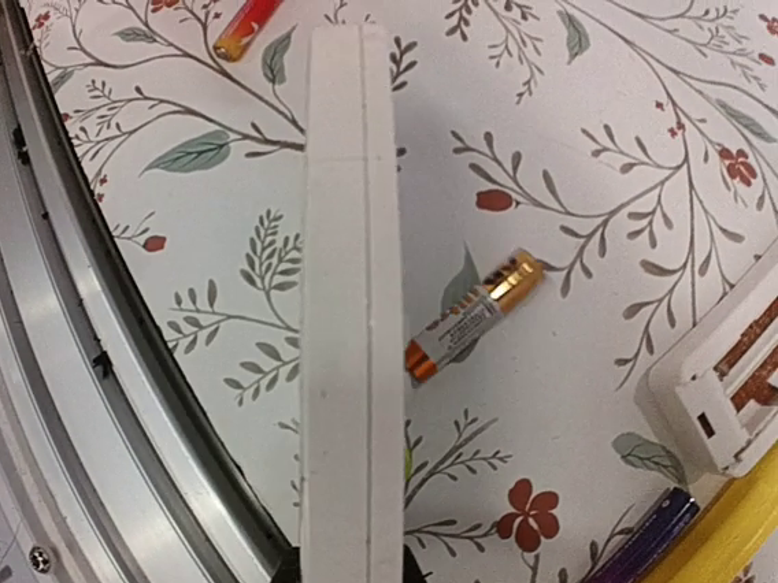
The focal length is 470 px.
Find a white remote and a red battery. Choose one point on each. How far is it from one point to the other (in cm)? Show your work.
White remote: at (347, 274), depth ≈ 6.8 cm
Red battery: at (244, 25), depth ≈ 14.1 cm
Gap across the image ≈ 10.6 cm
Depth gap = 14.1 − 6.8 = 7.3 cm
Straight-line distance = √(gap across the image² + depth gap²) = √(10.6² + 7.3²) = 12.9 cm
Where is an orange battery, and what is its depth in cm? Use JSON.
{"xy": [473, 315], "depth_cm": 11.7}
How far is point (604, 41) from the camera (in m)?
0.124
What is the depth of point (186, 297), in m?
0.135
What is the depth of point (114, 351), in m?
0.137
